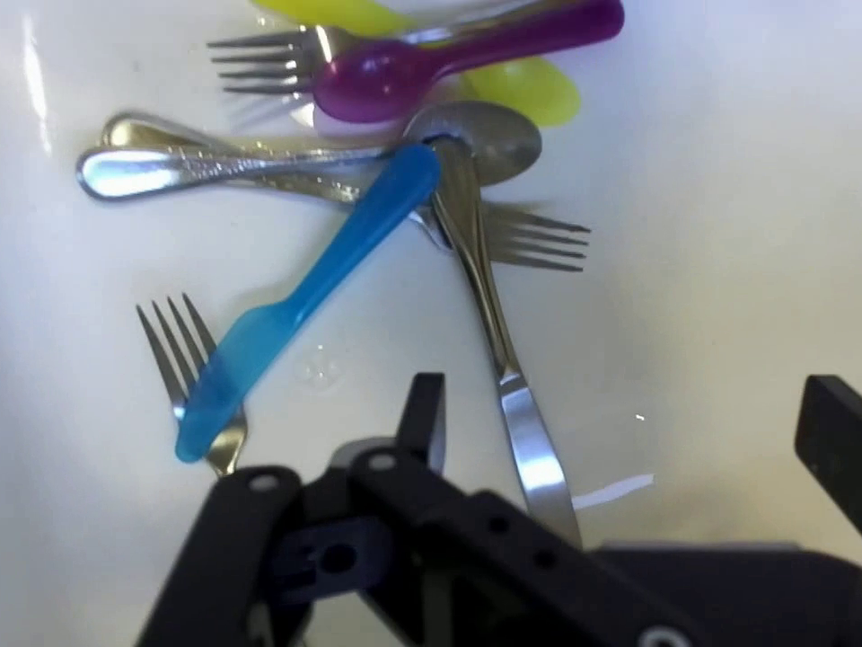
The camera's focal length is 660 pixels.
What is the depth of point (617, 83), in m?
0.34
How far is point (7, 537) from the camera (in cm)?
26.4
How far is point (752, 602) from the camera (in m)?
0.09
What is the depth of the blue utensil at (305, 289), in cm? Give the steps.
True span ≈ 16.6 cm
Edges: (177, 437), (429, 148)
Span in pixels = sqrt((429 - 177)^2 + (437 - 148)^2) = 383 px
Distance = focal length * true span / span in pixels = 660 * 16.6 / 383 = 28.6 cm
